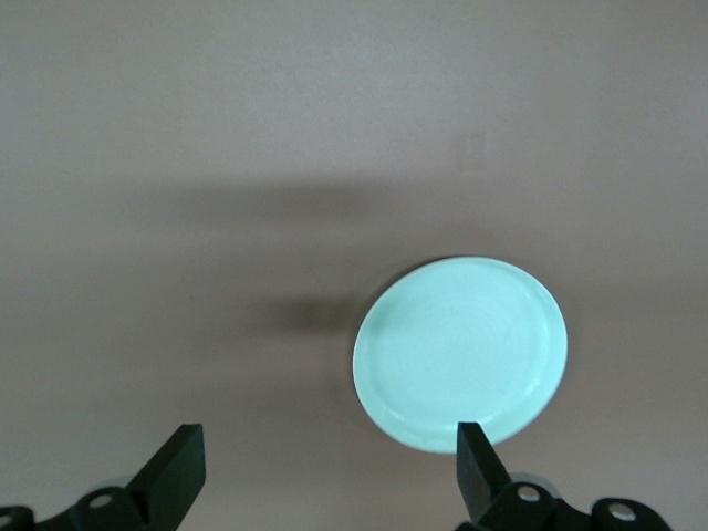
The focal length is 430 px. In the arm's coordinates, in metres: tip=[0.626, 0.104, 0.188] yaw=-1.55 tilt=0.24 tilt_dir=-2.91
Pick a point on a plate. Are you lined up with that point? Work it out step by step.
Plate: pixel (462, 340)
Going straight down, the gripper lands at: (331, 270)
Offset right in the image ≈ 0.111 m
Offset up in the image ≈ -0.067 m
Image right, in the arm's axes = (cos(yaw), sin(yaw)) = (cos(-1.55), sin(-1.55)) = (0.021, -1.000)
Image up, in the arm's axes = (-sin(yaw), cos(yaw)) = (1.000, 0.021)
Move = offset right × image right + offset up × image up = 0.111 × (0.021, -1.000) + (-0.067) × (1.000, 0.021) = (-0.065, -0.112) m
New position = tip + move = (0.626, 0.104) + (-0.065, -0.112) = (0.561, -0.008) m
Length of the move = √((-0.065)² + (-0.112)²) = 0.129 m
Lined up (within 0.02 m)? 0.129 ≥ 0.02, so no
